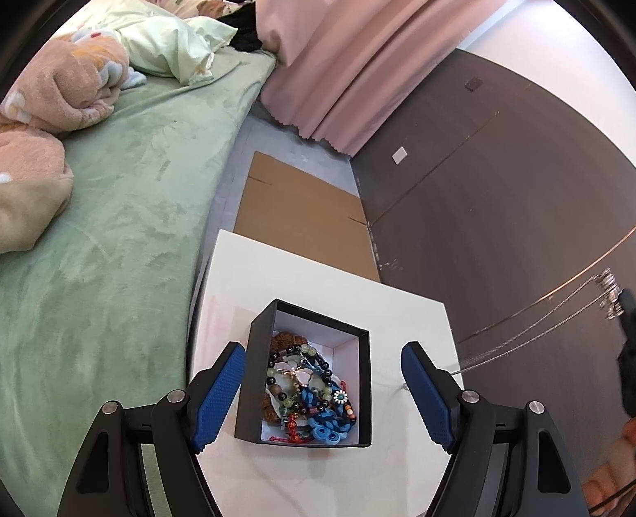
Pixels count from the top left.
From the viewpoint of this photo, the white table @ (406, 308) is 15.7 inches away.
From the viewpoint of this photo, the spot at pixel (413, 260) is 40.2 inches away.
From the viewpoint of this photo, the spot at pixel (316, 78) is 46.9 inches away.
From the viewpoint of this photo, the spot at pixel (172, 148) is 12.2 inches away.
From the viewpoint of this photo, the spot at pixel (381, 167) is 55.0 inches away.
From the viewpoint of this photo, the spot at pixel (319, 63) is 43.7 inches away.
